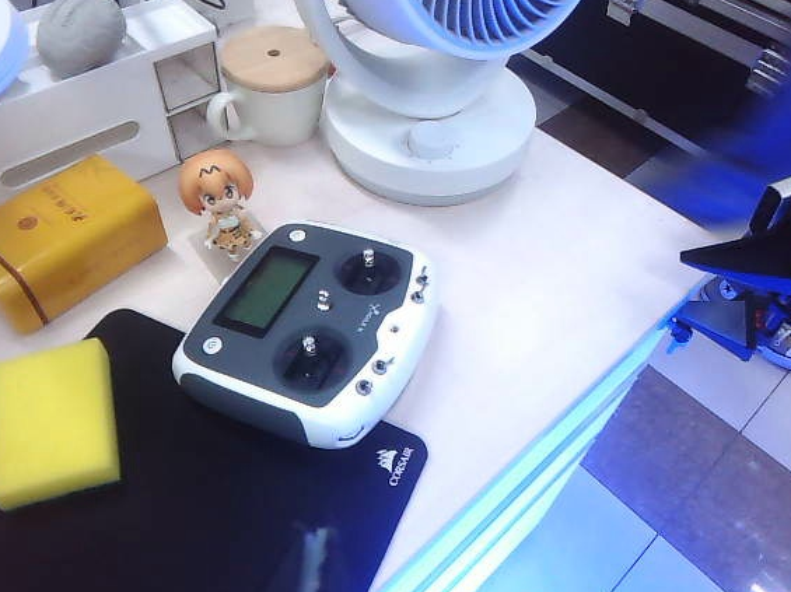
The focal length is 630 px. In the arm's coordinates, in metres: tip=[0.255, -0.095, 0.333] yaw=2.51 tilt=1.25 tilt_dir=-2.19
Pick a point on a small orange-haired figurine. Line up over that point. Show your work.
Small orange-haired figurine: pixel (216, 179)
Going straight down, the gripper lands: below the image
Error right in the image ≈ -0.118 m
Error up in the image ≈ 0.345 m
Image right, in the arm's axes = (cos(yaw), sin(yaw)) = (cos(2.51), sin(2.51)) = (-0.807, 0.590)
Image up, in the arm's axes = (-sin(yaw), cos(yaw)) = (-0.590, -0.807)
Move = error right × image right + error up × image up = -0.118 × (-0.807, 0.590) + 0.345 × (-0.590, -0.807) = (-0.108, -0.348) m
Target = tip + move = (0.255, -0.095) + (-0.108, -0.348) = (0.147, -0.443) m
Distance to move = √((-0.108)² + (-0.348)²) = 0.364 m
Lined up to begin with (within 0.02 m)? 0.364 ≥ 0.02, so no
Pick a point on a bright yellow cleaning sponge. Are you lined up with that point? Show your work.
Bright yellow cleaning sponge: pixel (53, 444)
Going straight down, the gripper lands: below the image
Error right in the image ≈ -0.197 m
Error up in the image ≈ 0.159 m
Image right, in the arm's axes = (cos(yaw), sin(yaw)) = (cos(2.51), sin(2.51)) = (-0.807, 0.590)
Image up, in the arm's axes = (-sin(yaw), cos(yaw)) = (-0.590, -0.807)
Move = error right × image right + error up × image up = -0.197 × (-0.807, 0.590) + 0.159 × (-0.590, -0.807) = (0.065, -0.245) m
Target = tip + move = (0.255, -0.095) + (0.065, -0.245) = (0.320, -0.340) m
Distance to move = √(0.065² + (-0.245)²) = 0.253 m
Lined up (within 0.02 m)? 0.253 ≥ 0.02, so no
